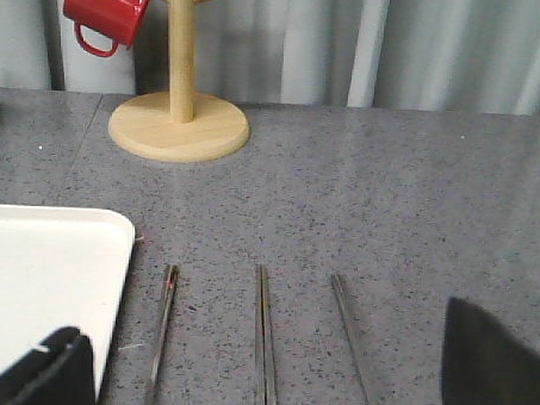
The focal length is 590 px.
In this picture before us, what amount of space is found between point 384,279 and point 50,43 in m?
0.487

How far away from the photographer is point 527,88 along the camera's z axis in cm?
73.6

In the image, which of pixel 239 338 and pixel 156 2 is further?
pixel 156 2

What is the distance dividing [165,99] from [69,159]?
14.6 centimetres

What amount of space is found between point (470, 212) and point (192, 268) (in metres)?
0.268

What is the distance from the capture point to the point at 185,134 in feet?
1.978

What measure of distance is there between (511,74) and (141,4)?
453 millimetres

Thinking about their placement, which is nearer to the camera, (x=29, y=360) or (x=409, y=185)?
(x=29, y=360)

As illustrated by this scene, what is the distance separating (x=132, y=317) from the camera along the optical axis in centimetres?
39.9

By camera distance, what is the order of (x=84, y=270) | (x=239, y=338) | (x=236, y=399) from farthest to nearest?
(x=84, y=270) → (x=239, y=338) → (x=236, y=399)

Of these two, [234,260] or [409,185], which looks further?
[409,185]

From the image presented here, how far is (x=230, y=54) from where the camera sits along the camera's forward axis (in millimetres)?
705

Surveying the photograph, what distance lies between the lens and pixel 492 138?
2.245ft

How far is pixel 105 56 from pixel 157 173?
5.16 inches

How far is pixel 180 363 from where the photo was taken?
0.370 m

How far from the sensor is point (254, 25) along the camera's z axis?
0.692m

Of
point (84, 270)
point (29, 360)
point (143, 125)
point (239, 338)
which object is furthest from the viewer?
point (143, 125)

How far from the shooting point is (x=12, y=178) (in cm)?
52.8

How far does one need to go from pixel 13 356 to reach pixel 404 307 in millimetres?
266

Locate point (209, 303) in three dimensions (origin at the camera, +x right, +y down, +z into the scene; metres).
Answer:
(-0.043, 0.072, 0.418)

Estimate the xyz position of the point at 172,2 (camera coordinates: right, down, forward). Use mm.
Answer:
(-92, -188, 555)

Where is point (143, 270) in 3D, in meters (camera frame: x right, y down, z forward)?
(-0.095, 0.051, 0.439)

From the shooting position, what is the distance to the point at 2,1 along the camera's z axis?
64.7 centimetres
